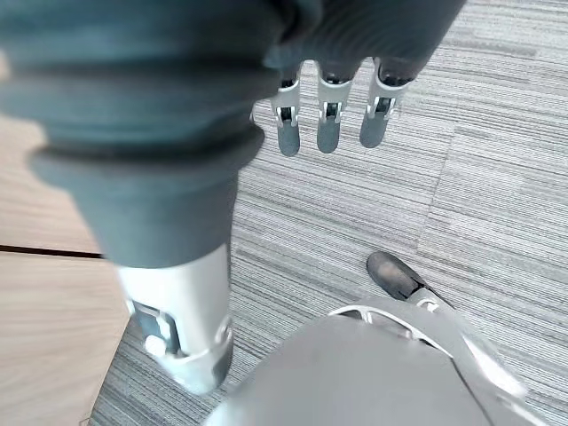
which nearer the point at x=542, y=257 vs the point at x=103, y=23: the point at x=103, y=23
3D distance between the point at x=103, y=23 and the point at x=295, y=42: 4 cm
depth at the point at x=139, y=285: 7 cm
